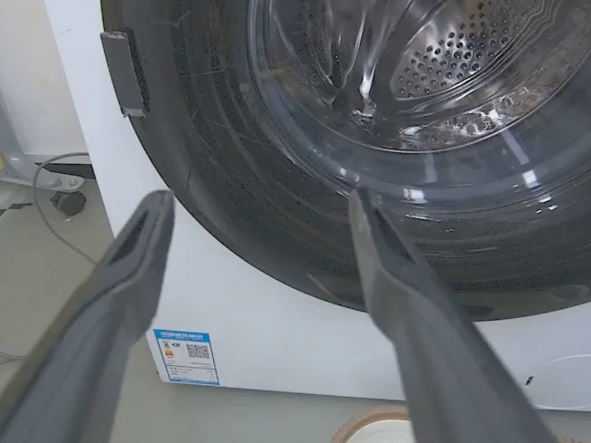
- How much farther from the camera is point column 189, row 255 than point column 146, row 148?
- around 10.7cm
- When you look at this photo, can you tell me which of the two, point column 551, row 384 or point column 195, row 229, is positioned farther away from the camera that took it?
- point column 551, row 384
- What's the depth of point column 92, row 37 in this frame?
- around 31.3cm
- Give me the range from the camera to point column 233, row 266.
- around 45.0cm
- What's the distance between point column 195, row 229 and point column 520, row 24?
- around 32.9cm
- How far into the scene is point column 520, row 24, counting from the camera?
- around 33.8cm
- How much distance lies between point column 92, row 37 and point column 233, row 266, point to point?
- around 24.6cm
